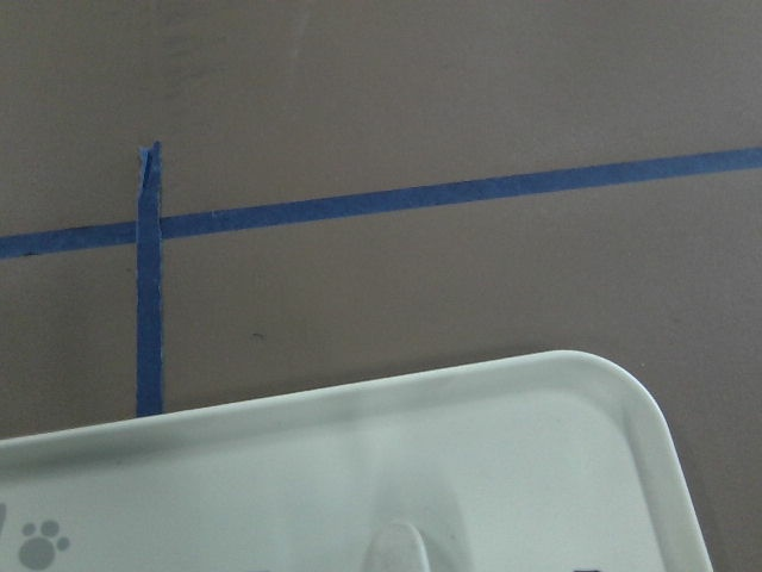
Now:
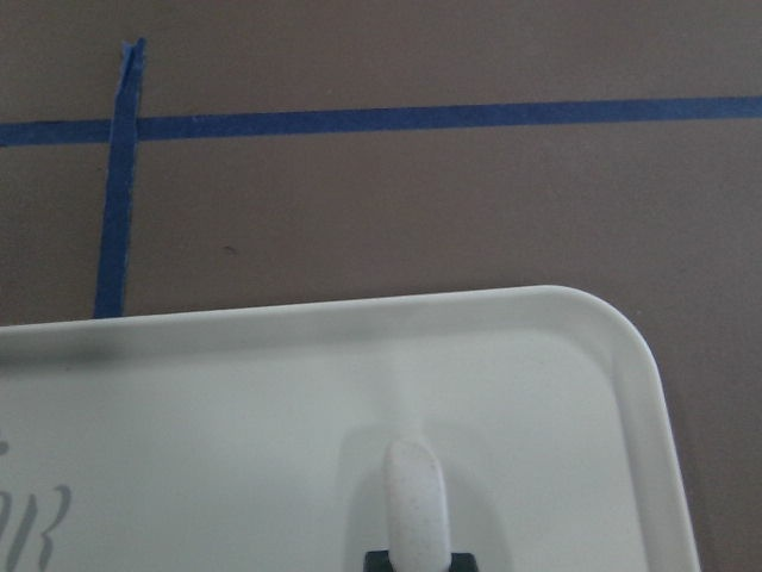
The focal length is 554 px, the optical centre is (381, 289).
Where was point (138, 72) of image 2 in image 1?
[157, 173]
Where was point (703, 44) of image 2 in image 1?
[675, 105]
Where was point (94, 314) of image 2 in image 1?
[137, 408]
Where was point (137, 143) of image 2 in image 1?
[162, 242]
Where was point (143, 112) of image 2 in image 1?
[165, 212]
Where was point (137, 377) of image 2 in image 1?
[182, 467]
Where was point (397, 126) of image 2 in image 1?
[401, 206]
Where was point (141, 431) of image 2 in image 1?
[190, 520]
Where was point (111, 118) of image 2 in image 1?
[135, 220]
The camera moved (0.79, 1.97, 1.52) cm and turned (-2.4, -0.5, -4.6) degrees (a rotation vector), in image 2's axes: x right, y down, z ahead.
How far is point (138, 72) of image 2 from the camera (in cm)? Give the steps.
Same point in image 1: (157, 173)
Lens distortion: small
Without the rotation = (157, 173) rotated by (2.4, 0.5, 4.6) degrees = (171, 131)
Disparity in y = 131 - 72 = 59 px
Pixels from centre = 131 - 289 = -158 px
Depth = (focal length × move down - pixels from centre × move ahead) / disparity = (554 × 1.97 - (-158) × 1.52) / 59 = (1091.38 - (-240.16)) / 59 = 1331.54 / 59 = 22.6 cm
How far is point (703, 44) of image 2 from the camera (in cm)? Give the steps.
Same point in image 1: (675, 105)
Lens distortion: small
Without the rotation = (675, 105) rotated by (2.4, 0.5, 4.6) degrees = (700, 103)
Disparity in y = 103 - 44 = 59 px
Pixels from centre = 103 - 289 = -186 px
Depth = (focal length × move down - pixels from centre × move ahead) / disparity = (554 × 1.97 - (-186) × 1.52) / 59 = (1091.38 - (-282.72)) / 59 = 1374.1 / 59 = 23.3 cm
